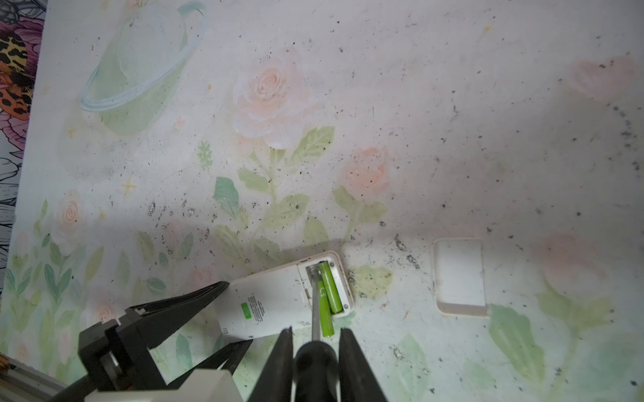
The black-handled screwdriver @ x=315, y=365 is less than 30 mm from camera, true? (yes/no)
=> No.
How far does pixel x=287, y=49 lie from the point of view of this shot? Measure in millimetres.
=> Around 256 mm.
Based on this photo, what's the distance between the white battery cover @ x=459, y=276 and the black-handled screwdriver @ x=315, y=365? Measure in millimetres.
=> Around 156 mm.
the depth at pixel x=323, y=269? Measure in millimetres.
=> Around 196 mm.
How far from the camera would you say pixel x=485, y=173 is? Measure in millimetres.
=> Around 182 mm.
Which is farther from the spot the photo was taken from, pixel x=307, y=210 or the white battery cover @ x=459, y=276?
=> Pixel x=307, y=210.
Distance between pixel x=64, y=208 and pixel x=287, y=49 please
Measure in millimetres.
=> Around 430 mm.
